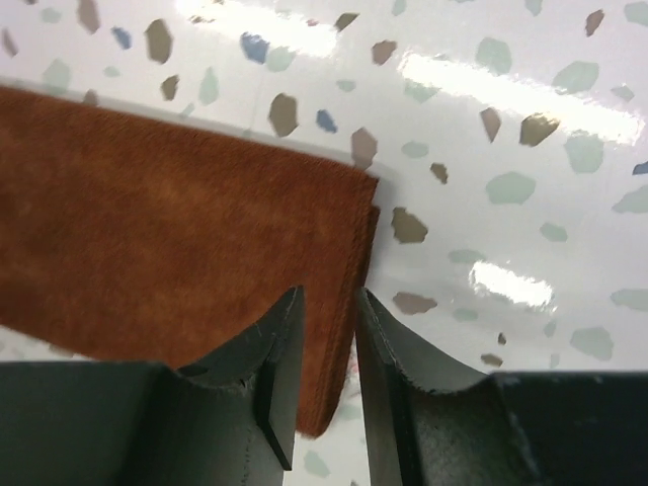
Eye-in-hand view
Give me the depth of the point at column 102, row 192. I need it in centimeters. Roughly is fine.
The camera is 21 cm from the point at column 102, row 192.
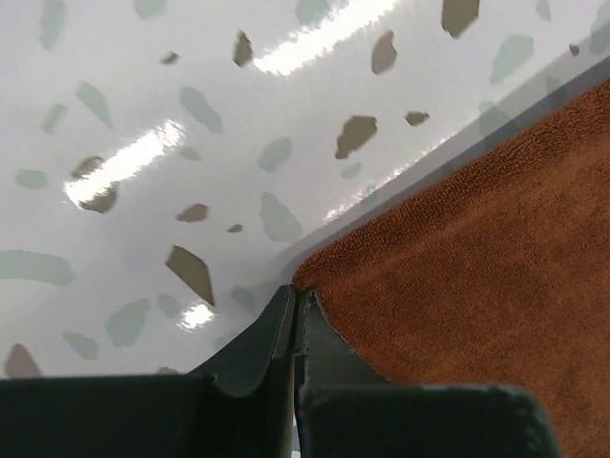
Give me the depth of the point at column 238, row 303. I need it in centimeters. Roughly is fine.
The camera is 16 cm from the point at column 238, row 303.
